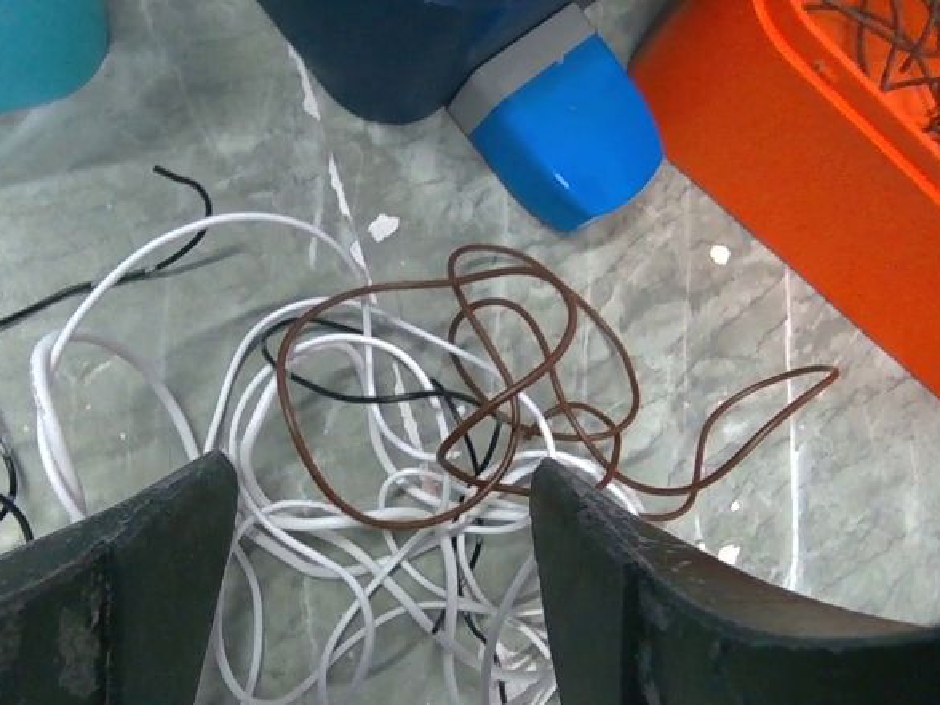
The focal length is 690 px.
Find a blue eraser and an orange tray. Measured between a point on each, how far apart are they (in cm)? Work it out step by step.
Blue eraser: pixel (549, 111), depth: about 18.2 cm
Orange tray: pixel (936, 243), depth: about 19.1 cm
Gap in the image plane: about 11.5 cm
Depth gap = 19.1 - 18.2 = 0.9 cm
Straight-line distance = sqrt(gap in the image plane^2 + depth gap^2) = sqrt(11.5^2 + 0.9^2) = 11.5 cm
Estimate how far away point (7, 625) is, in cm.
6.4
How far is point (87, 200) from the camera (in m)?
0.164
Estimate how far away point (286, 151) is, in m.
0.181
